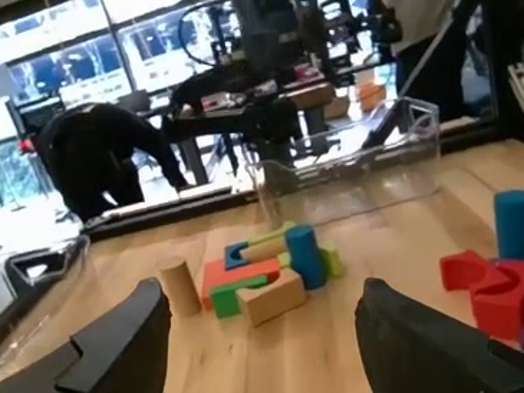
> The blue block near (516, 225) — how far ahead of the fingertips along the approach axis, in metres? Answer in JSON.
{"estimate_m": 0.243}
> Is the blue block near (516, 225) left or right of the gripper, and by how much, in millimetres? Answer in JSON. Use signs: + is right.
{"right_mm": 222}
